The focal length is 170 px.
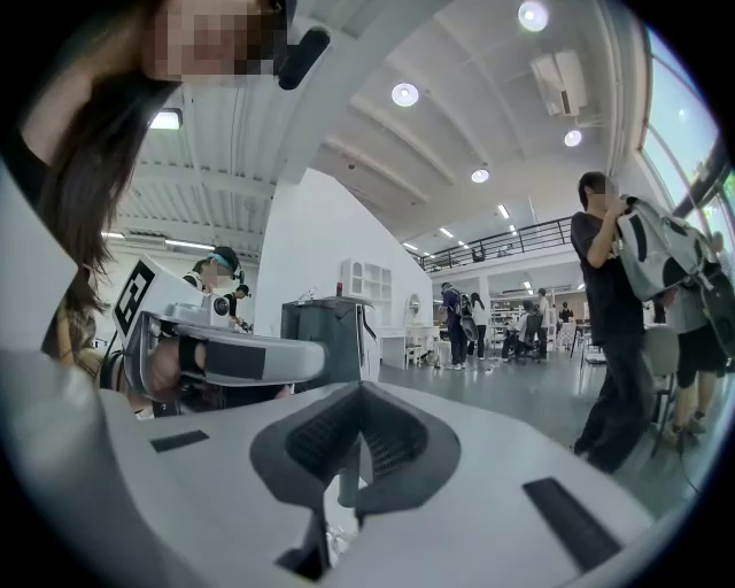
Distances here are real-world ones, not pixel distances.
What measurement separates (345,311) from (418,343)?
199.2cm

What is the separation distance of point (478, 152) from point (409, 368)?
15.056 feet

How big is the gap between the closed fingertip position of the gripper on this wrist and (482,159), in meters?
4.91

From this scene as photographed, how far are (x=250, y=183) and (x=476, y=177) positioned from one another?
13.817 ft

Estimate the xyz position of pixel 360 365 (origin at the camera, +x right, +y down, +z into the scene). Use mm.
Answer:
(-65, 535, 1249)

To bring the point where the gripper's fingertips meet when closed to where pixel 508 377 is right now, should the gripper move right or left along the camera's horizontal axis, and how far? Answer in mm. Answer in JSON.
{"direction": "right", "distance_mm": 1757}

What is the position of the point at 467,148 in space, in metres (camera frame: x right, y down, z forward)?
(2.121, -3.125, 2.735)

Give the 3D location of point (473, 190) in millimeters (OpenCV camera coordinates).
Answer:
(2533, -2530, 3423)

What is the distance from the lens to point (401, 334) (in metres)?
2.62

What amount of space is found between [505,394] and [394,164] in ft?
14.35

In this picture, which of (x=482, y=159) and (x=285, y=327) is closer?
(x=285, y=327)

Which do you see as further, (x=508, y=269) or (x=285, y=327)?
(x=508, y=269)

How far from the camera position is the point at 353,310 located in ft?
4.37

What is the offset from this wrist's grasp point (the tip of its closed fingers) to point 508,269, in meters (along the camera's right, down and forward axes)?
(3.117, -0.624, 3.122)

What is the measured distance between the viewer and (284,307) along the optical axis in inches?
61.83

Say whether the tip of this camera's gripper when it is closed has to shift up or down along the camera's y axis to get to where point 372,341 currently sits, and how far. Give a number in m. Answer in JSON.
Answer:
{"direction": "down", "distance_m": 0.363}

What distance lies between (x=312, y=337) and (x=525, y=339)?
2.96 metres

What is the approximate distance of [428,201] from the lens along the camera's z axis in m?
4.14

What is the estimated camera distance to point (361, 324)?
4.421ft

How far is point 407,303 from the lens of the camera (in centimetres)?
312.7

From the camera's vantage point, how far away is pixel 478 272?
3669 millimetres

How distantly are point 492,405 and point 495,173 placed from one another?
15.299 feet

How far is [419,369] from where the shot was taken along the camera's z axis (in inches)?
93.58

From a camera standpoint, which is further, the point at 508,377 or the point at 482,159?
the point at 482,159

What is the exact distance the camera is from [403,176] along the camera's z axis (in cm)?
355.2
